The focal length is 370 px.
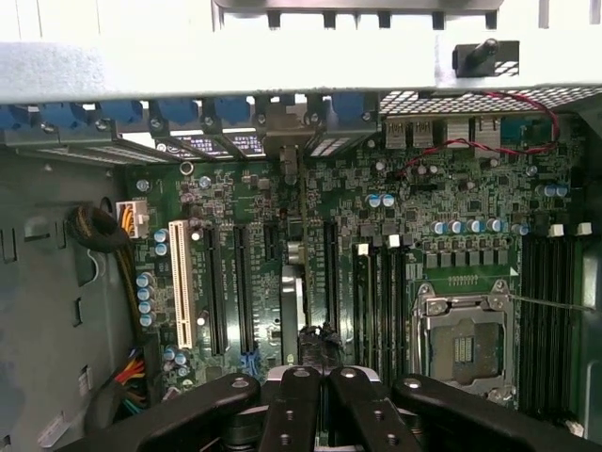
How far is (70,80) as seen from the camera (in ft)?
0.326

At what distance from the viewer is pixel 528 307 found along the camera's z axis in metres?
0.267

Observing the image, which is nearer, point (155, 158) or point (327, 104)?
point (327, 104)

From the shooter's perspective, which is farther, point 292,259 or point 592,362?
point 592,362

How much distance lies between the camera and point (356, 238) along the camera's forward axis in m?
0.259

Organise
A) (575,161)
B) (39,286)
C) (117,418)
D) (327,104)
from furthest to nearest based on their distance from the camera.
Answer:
(575,161) > (117,418) > (39,286) > (327,104)

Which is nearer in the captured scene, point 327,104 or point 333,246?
point 327,104

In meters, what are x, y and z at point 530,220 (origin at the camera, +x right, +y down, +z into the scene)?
(0.165, -0.007, 0.264)

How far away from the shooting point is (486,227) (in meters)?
0.262

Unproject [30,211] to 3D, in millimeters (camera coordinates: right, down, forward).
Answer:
(-121, -8, 164)

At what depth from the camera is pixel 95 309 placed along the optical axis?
0.705 feet

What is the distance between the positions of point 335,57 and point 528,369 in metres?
0.279

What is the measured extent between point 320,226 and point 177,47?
0.171 metres

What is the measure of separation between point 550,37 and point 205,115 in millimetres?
114

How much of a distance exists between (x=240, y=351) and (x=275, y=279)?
0.058 m

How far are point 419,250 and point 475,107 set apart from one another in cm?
10.1

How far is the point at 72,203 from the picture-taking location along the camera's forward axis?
19.7cm

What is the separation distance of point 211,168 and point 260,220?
0.159 ft

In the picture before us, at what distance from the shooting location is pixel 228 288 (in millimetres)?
259

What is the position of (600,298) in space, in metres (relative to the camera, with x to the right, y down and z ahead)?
(0.215, 0.049, 0.262)

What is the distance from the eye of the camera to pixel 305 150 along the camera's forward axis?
0.211m

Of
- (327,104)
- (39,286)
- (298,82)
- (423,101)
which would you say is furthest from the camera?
(423,101)

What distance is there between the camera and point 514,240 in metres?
0.264
